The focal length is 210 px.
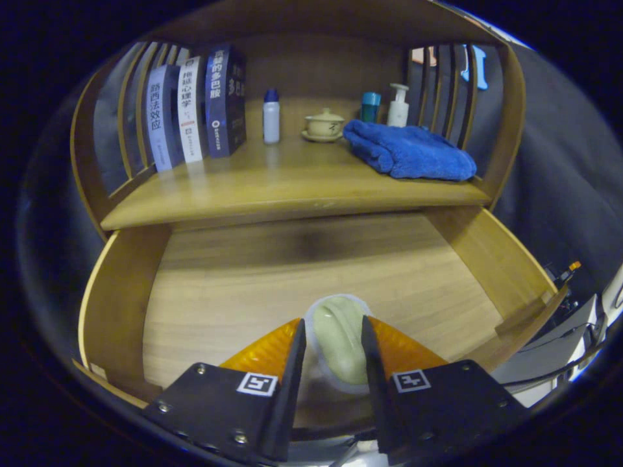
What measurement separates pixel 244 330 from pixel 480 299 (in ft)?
1.116

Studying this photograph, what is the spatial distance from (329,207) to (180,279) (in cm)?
24.7

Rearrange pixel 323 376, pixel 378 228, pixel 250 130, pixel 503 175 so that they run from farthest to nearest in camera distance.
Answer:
pixel 250 130
pixel 378 228
pixel 503 175
pixel 323 376

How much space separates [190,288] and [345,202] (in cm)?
24.5

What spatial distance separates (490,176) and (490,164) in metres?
0.023

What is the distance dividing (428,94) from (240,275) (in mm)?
532

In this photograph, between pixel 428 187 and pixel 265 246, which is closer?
pixel 428 187

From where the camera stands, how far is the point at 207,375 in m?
0.061

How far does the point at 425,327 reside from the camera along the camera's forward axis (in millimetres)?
214

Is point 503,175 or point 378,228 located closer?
point 503,175

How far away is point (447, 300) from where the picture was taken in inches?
9.51

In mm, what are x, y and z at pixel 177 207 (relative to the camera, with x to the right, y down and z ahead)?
(-143, -32, 192)

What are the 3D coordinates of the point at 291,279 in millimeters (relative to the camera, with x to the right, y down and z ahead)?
(-28, 70, 275)

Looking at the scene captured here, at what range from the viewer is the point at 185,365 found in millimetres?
170

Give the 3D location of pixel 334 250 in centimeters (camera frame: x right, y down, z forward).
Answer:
(3.4, 2.9, 31.5)

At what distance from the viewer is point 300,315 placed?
234 mm

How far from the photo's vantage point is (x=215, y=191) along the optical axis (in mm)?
217

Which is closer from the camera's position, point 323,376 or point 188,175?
point 323,376

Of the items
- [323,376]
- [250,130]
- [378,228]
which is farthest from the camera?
[250,130]

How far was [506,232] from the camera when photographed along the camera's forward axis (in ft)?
0.660

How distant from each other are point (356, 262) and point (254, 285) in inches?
5.79

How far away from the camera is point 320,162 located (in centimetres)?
28.7

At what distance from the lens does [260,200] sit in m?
0.197
